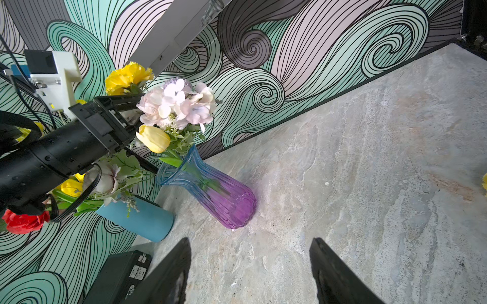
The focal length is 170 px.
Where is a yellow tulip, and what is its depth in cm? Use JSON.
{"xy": [151, 135], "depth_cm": 24.0}
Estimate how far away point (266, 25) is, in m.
0.445
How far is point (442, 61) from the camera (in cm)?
38.2
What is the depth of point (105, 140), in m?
0.226
